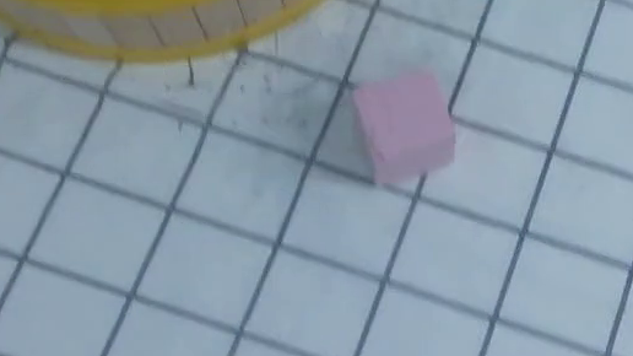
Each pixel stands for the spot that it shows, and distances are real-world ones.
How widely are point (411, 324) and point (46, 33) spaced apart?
198mm

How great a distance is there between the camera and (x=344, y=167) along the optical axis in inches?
18.76

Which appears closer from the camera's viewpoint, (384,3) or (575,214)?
(575,214)

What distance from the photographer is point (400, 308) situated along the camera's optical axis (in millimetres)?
456

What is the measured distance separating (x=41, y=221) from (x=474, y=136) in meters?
0.186

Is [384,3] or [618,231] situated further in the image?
[384,3]

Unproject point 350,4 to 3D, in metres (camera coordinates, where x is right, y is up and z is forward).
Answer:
(0.015, 0.079, 0.501)

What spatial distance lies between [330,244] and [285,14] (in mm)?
105

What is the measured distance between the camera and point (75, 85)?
499mm

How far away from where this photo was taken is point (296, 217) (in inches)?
18.56

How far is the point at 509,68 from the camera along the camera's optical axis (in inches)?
19.07

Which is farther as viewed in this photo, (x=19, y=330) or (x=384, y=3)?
(x=384, y=3)

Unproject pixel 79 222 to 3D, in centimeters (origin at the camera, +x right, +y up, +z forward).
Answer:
(-9.9, -1.9, 47.9)

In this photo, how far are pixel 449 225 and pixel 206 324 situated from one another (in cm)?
10.8

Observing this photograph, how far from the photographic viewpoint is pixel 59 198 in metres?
0.483

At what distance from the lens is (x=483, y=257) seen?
459mm

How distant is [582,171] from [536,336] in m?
0.074

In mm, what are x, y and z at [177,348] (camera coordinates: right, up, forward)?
(-56, -69, 459)

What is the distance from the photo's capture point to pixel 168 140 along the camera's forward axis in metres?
0.487

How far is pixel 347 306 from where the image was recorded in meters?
0.458
